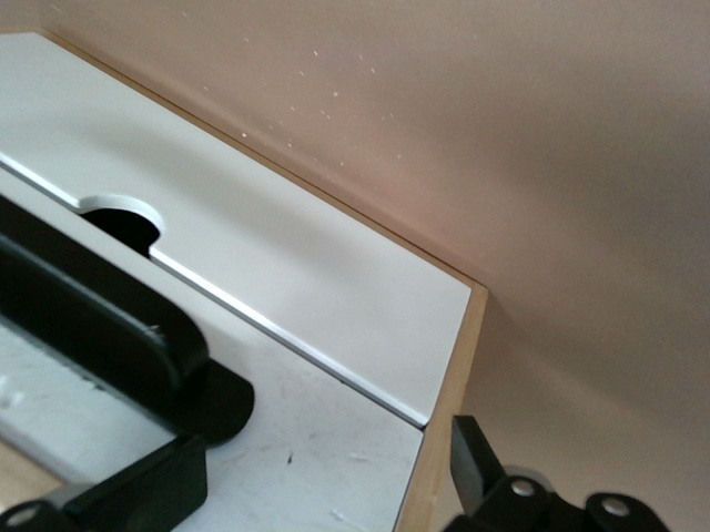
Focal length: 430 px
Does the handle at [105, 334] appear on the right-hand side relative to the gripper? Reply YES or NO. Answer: NO
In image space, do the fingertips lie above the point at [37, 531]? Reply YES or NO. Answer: YES
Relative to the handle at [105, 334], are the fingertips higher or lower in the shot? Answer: lower
